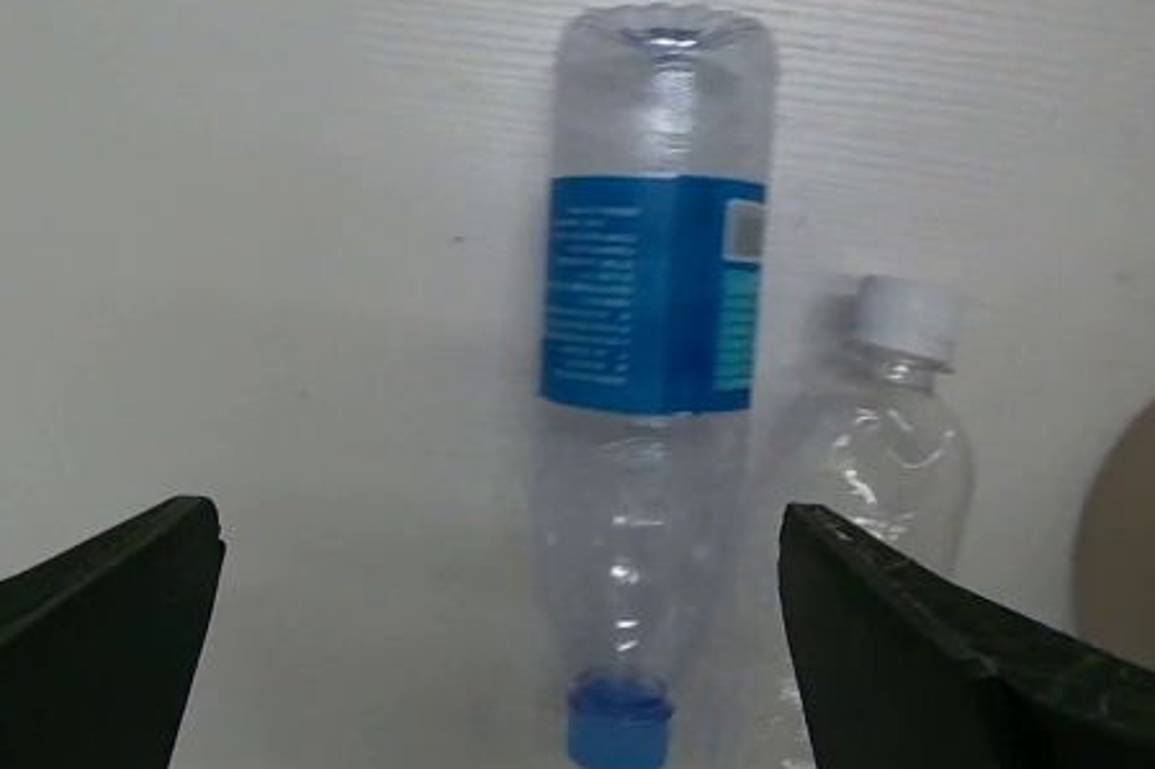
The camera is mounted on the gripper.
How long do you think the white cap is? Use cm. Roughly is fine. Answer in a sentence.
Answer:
It's about 3 cm long.
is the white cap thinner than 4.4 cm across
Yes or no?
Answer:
yes
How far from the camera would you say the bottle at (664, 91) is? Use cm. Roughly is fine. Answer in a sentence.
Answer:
Its depth is about 27 cm.
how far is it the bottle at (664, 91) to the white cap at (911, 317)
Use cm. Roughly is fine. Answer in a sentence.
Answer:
That's roughly 9 cm.
